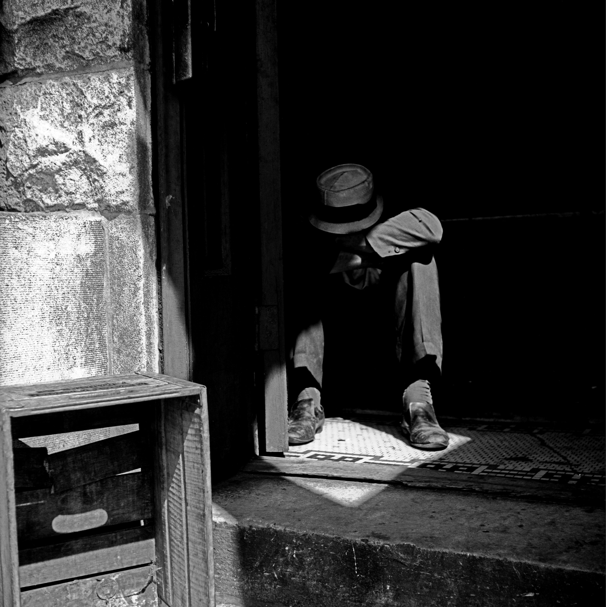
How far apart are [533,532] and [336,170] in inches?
75.9

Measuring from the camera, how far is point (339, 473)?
8.30 ft

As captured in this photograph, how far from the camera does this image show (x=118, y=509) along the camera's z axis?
1887mm

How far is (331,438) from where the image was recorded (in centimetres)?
314

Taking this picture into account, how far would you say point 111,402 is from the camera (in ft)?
5.21

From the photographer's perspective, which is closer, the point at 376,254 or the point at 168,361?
the point at 168,361

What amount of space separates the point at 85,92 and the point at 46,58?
20 cm

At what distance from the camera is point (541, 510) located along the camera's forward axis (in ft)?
6.83

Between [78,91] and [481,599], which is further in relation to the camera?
[78,91]

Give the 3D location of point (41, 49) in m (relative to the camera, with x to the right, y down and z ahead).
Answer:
(-0.89, -0.86, 2.36)

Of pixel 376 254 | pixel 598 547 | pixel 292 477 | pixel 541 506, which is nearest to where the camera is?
pixel 598 547

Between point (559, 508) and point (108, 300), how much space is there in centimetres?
157

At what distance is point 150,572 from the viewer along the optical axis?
6.31 ft

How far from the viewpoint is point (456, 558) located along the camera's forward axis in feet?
5.93

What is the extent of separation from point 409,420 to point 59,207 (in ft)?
5.54

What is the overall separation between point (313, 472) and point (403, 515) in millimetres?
548

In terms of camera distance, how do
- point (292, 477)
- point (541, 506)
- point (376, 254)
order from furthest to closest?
point (376, 254) → point (292, 477) → point (541, 506)

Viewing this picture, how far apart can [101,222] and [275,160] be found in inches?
29.3

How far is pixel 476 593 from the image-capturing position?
1.79m

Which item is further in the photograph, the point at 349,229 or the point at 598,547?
the point at 349,229

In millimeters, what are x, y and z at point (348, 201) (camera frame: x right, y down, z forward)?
(206, -461, 3133)

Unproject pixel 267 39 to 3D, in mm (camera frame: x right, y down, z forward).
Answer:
(-137, -1016, 2668)

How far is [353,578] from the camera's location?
194cm
